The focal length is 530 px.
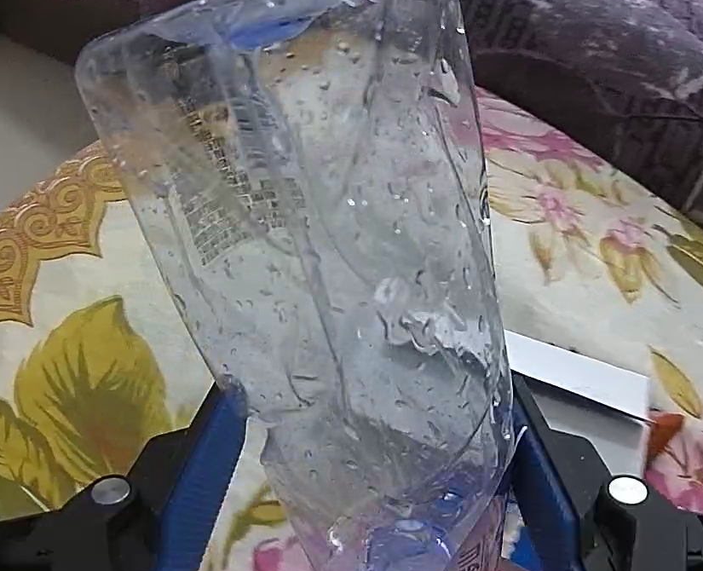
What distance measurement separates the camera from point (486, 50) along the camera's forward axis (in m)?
0.411

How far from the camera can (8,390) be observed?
237 millimetres

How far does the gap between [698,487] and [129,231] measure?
0.372 meters

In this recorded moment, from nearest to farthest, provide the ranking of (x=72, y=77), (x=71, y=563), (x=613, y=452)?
(x=71, y=563), (x=613, y=452), (x=72, y=77)

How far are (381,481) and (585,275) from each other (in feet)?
0.831

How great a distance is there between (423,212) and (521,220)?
0.844 feet

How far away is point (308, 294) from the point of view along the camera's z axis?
0.302 ft

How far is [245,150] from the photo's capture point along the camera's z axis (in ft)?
0.264

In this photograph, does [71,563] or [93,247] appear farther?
[93,247]

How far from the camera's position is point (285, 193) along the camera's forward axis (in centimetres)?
8.4

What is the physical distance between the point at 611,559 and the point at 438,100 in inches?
3.02

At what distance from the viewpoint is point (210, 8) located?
0.072m

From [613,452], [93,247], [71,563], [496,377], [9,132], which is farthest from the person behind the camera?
[9,132]

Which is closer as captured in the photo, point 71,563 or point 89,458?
point 71,563

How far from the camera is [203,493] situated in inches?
3.47

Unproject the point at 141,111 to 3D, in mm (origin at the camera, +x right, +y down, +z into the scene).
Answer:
(-35, -28, 77)

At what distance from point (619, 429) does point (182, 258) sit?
0.674ft

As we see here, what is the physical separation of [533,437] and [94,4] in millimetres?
816

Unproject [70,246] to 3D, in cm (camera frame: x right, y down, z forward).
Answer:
(-17.6, -2.2, 29.5)

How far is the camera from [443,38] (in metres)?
0.077

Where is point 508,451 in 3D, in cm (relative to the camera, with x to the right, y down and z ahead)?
(3.1, 3.4, 9.9)

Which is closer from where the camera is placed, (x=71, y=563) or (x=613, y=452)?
(x=71, y=563)

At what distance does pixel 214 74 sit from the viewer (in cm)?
7.4
